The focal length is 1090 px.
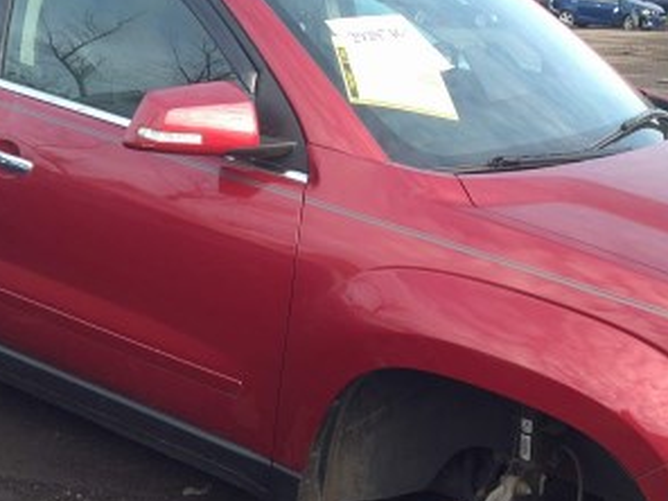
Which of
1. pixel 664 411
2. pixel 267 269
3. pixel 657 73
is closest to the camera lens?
pixel 664 411

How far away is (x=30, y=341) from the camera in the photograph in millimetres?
3361

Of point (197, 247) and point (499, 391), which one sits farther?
point (197, 247)

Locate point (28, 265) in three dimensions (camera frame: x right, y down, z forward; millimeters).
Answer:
(-900, 45, 3262)

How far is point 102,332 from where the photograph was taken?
3.14 meters

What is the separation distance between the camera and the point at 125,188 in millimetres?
2981

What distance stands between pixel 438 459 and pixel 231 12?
4.32ft

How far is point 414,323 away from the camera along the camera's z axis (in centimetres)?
250

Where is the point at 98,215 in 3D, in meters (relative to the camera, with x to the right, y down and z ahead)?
(-0.65, -0.09, 3.04)

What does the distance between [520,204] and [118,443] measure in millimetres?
1983

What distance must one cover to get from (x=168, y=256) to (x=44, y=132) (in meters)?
0.56

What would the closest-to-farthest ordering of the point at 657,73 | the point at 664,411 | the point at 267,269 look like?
the point at 664,411 < the point at 267,269 < the point at 657,73

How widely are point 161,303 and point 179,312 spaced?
0.07 meters

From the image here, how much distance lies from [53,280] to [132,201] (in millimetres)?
426

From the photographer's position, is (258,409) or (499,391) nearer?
(499,391)

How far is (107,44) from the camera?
3.16m

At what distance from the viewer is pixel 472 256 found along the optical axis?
246 cm

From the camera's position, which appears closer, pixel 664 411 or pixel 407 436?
pixel 664 411

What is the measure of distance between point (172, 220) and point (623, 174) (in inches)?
46.4

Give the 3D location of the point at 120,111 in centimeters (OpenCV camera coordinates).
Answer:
(-59, -38, 307)

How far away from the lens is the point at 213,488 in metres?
3.66

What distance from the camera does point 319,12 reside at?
9.84 feet

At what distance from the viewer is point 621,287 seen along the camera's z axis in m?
2.31
